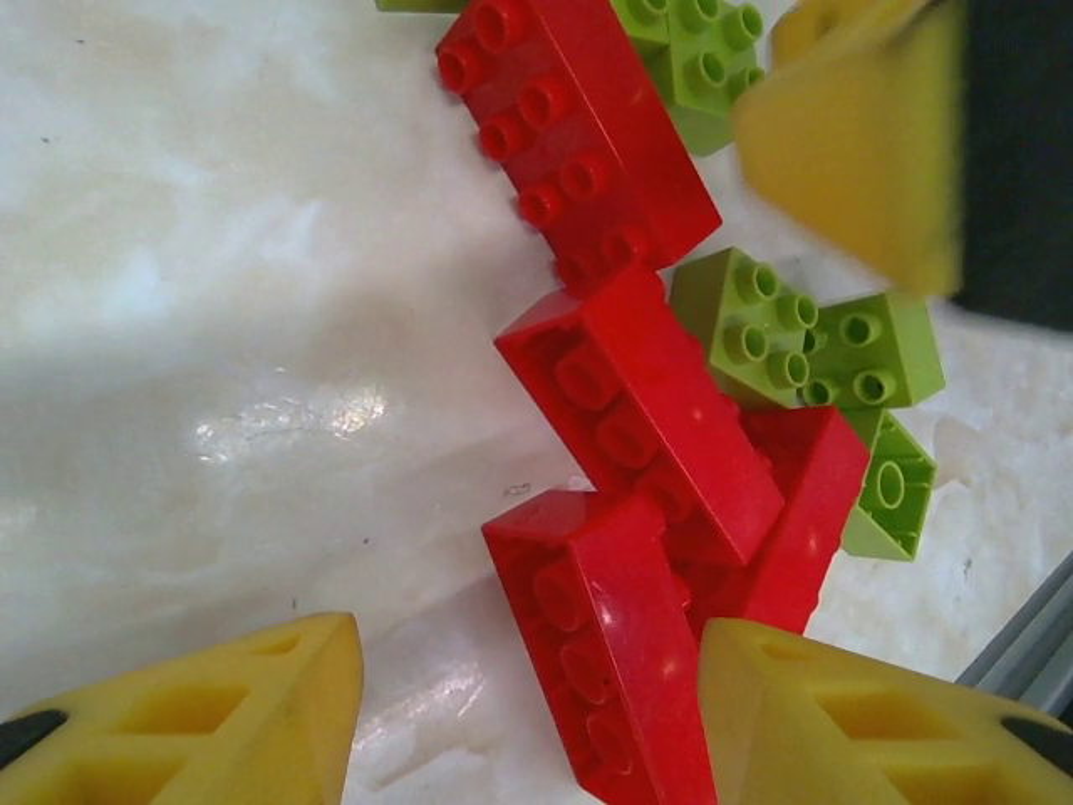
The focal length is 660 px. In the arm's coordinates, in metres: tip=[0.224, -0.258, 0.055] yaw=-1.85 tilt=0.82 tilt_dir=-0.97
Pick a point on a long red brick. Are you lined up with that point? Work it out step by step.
Long red brick: at (614, 673)
Spot straight below the gripper: (409, 608)
Gap right in the image: about 0.027 m
Gap up in the image: about -0.009 m
Image right, in the arm's axes = (cos(yaw), sin(yaw)) = (cos(-1.85), sin(-1.85)) = (-0.276, -0.961)
Image up, in the arm's axes = (-sin(yaw), cos(yaw)) = (0.961, -0.276)
Move = gap right * image right + gap up * image up = 0.027 * (-0.276, -0.961) + (-0.009) * (0.961, -0.276) = (-0.016, -0.023) m
Target = tip + move = (0.224, -0.258) + (-0.016, -0.023) = (0.208, -0.281) m
Distance to move = sqrt((-0.016)^2 + (-0.023)^2) = 0.028 m
Lined up (within 0.02 m)? 0.028 >= 0.02, so no
